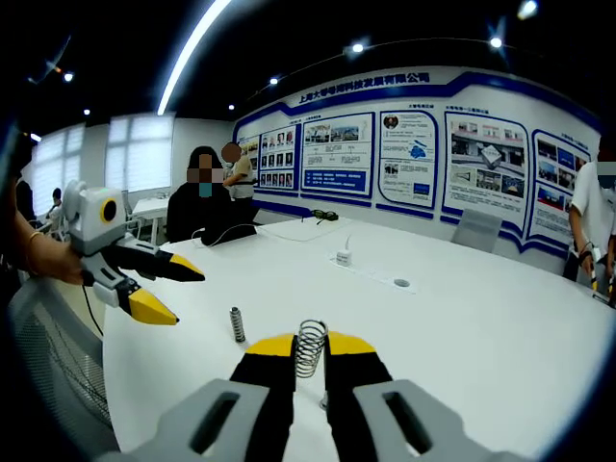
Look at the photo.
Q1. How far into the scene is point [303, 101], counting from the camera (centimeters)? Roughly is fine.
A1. 265 cm

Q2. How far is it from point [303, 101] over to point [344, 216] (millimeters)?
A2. 1929 mm

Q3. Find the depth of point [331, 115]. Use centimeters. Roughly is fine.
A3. 239 cm

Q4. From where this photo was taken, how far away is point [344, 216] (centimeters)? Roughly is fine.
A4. 263 cm

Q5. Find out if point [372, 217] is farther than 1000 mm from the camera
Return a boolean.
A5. true

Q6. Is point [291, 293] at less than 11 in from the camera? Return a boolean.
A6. false

